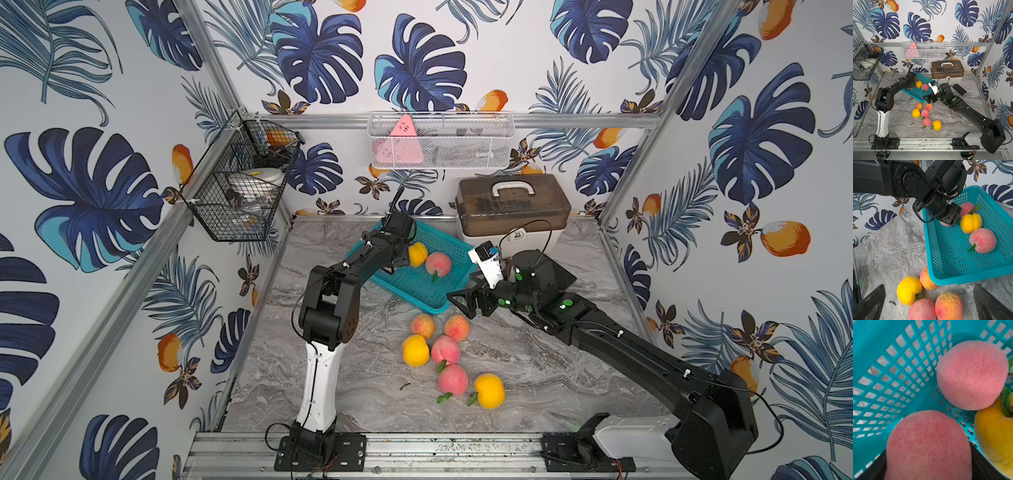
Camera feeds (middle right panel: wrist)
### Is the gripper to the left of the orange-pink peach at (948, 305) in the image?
yes

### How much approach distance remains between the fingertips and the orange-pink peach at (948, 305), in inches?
about 2.5 in

